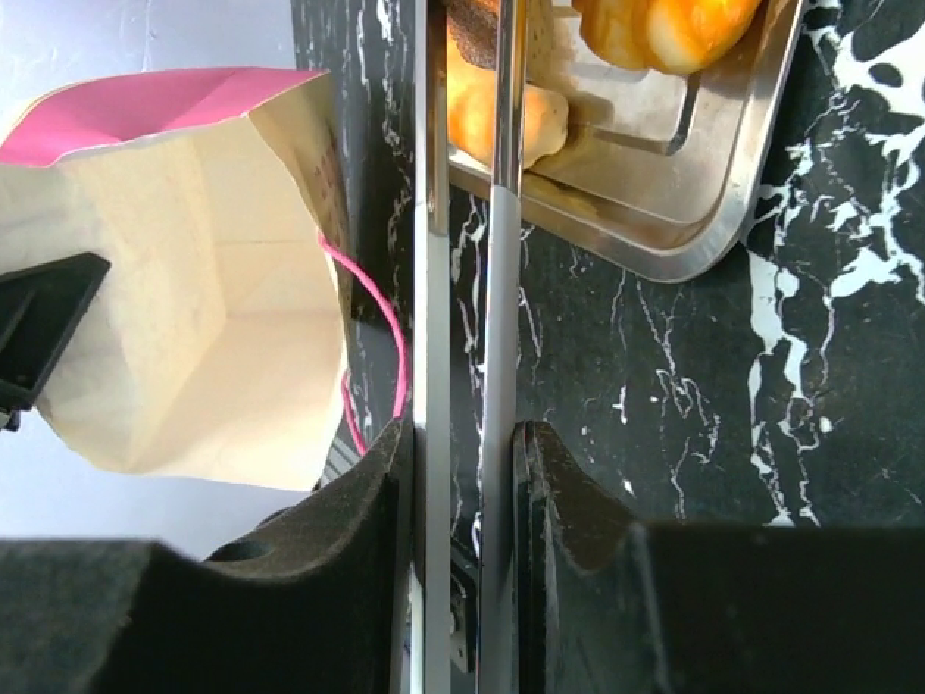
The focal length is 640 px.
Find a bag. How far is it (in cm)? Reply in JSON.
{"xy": [165, 169], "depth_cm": 33.9}
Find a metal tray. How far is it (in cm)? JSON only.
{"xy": [646, 190], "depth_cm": 23.6}
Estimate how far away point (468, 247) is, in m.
0.36
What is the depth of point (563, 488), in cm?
9.8
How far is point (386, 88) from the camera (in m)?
0.44
